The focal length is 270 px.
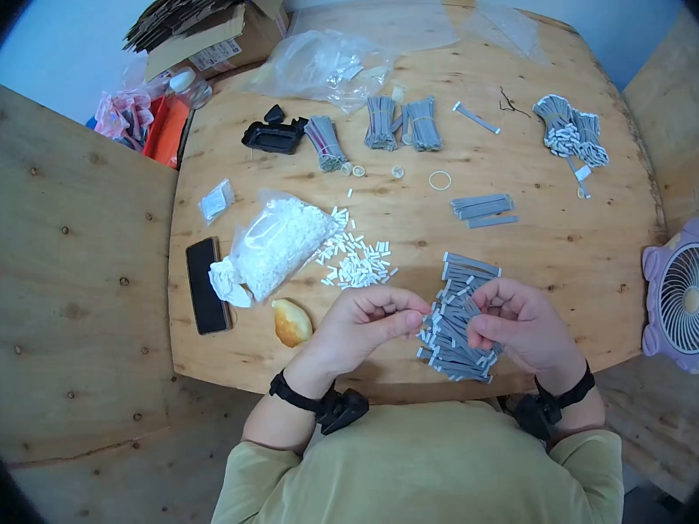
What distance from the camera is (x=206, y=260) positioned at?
42.3 cm

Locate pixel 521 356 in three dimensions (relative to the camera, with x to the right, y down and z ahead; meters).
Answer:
(0.149, 0.084, 0.189)

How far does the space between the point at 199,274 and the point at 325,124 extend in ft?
1.091

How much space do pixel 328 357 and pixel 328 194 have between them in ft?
0.846

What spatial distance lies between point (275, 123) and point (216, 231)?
22.4 cm

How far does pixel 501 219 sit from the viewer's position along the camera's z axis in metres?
0.350

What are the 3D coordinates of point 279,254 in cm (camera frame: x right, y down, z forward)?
(-9.8, -1.0, 36.9)

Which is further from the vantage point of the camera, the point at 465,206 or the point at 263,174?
the point at 263,174

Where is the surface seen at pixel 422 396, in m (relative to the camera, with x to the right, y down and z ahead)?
(0.104, 0.195, 0.344)

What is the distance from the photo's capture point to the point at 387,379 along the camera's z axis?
0.358m

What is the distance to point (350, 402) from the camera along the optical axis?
264 mm

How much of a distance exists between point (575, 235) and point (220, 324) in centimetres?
60.3

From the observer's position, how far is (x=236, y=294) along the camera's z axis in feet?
1.316

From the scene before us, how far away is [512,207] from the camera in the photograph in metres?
0.346

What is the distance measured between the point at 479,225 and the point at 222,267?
0.399m

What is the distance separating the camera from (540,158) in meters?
0.343

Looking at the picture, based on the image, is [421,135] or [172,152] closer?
[421,135]

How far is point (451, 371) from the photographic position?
336mm

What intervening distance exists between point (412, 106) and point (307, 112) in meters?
0.185

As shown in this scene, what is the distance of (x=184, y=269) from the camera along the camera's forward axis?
45.3 centimetres

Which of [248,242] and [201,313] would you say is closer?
[248,242]
